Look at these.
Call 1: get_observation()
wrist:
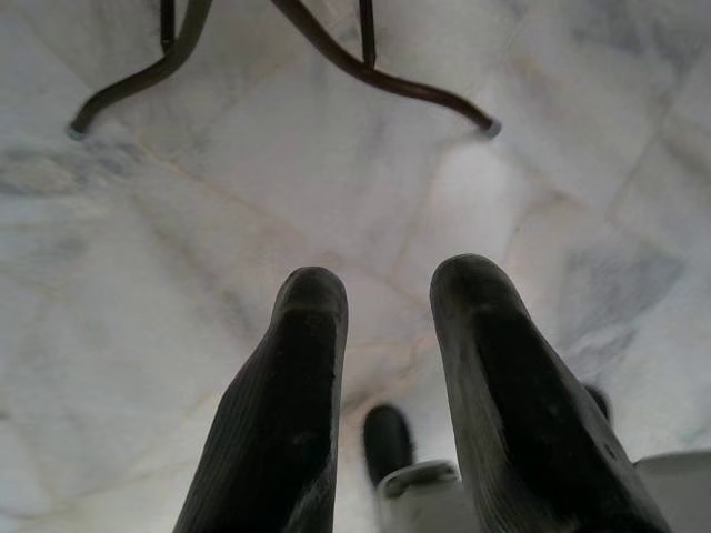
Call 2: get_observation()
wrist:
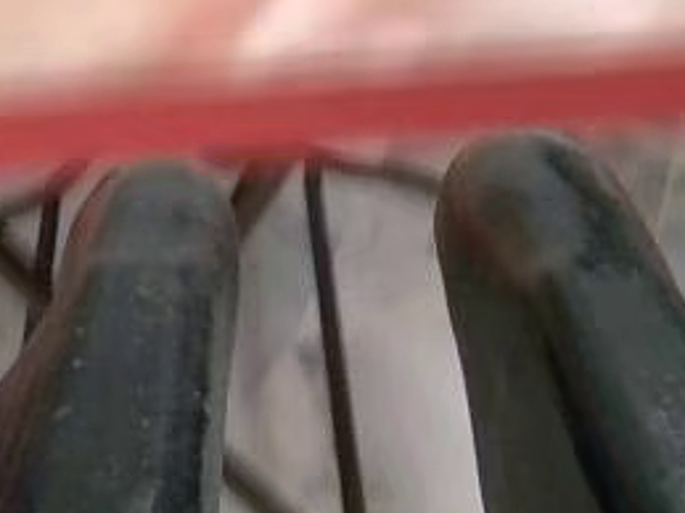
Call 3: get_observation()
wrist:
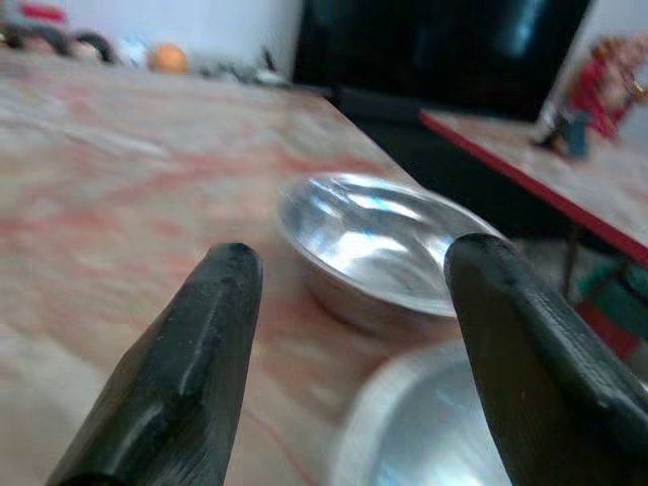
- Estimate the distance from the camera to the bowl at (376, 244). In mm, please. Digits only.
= 287
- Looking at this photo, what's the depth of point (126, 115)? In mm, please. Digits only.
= 471
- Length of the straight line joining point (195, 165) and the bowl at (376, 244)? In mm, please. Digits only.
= 204
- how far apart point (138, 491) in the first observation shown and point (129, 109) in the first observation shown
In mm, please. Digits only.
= 560
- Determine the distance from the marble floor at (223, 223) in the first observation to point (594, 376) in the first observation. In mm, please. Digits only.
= 590
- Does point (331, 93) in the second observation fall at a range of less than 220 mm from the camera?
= yes
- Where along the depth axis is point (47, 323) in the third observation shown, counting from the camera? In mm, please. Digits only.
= 196
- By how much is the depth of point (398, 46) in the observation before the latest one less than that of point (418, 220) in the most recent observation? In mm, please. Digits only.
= 115
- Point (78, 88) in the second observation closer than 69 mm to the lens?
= no
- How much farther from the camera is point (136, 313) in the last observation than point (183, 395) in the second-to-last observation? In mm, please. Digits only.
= 148
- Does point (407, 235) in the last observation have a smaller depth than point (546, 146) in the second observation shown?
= no
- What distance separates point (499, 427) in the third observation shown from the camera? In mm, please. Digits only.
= 76
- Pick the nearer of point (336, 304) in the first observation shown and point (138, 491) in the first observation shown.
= point (336, 304) in the first observation shown
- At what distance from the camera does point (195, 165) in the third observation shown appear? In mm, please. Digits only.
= 390
